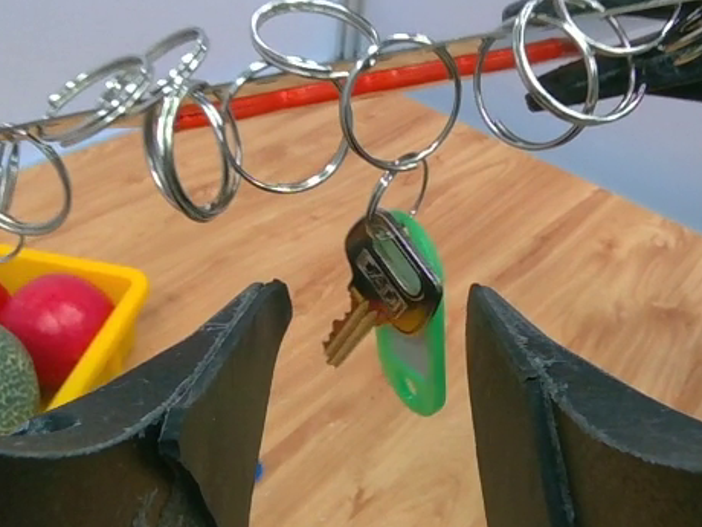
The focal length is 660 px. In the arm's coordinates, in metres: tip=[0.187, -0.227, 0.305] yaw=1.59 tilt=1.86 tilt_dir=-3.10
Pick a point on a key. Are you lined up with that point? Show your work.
Key: at (376, 283)
Where the gripper would land, going straight down: (368, 297)
Error right in the picture ≈ 0.000 m
Error up in the picture ≈ -0.010 m, after correcting for the viewing angle (in raw pixels, the point is above the landing spot)
Picture right, in the arm's axes = (cos(yaw), sin(yaw)) = (cos(1.59), sin(1.59)) = (-0.019, 1.000)
Picture up, in the arm's axes = (-sin(yaw), cos(yaw)) = (-1.000, -0.019)
Move = error right × picture right + error up × picture up = 0.000 × (-0.019, 1.000) + (-0.010) × (-1.000, -0.019) = (0.010, 0.000) m
Target = tip + move = (0.187, -0.227) + (0.010, 0.000) = (0.197, -0.227) m
Length of the move = √(0.010² + 0.000²) = 0.010 m
Lined up (within 0.02 m)? 0.010 < 0.02, so yes
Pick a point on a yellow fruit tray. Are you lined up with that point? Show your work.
Yellow fruit tray: at (116, 283)
Where the gripper would land, going straight down: (368, 297)
Error right in the picture ≈ -0.170 m
Error up in the picture ≈ 0.264 m
Picture right, in the arm's axes = (cos(yaw), sin(yaw)) = (cos(1.59), sin(1.59)) = (-0.019, 1.000)
Picture up, in the arm's axes = (-sin(yaw), cos(yaw)) = (-1.000, -0.019)
Move = error right × picture right + error up × picture up = -0.170 × (-0.019, 1.000) + 0.264 × (-1.000, -0.019) = (-0.261, -0.175) m
Target = tip + move = (0.187, -0.227) + (-0.261, -0.175) = (-0.074, -0.402) m
Length of the move = √((-0.261)² + (-0.175)²) = 0.314 m
Lined up (within 0.02 m)? 0.314 ≥ 0.02, so no
